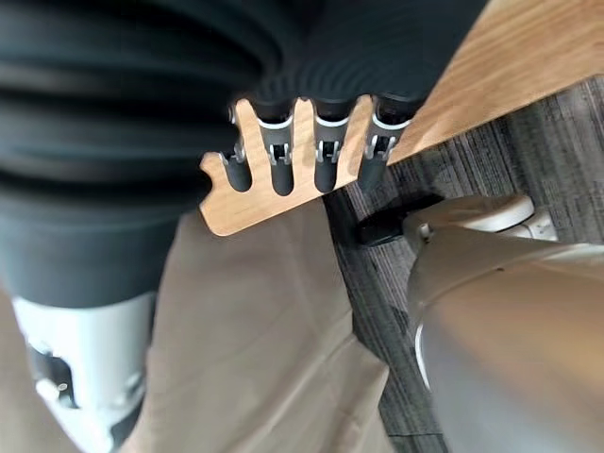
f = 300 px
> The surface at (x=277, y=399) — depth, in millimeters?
371
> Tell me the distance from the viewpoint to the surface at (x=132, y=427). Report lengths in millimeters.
83
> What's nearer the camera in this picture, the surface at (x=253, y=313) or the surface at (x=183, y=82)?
surface at (x=183, y=82)
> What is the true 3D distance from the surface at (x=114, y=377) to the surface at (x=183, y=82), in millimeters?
65
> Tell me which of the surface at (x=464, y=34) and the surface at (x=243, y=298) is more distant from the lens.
surface at (x=243, y=298)
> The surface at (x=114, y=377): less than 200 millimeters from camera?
Yes
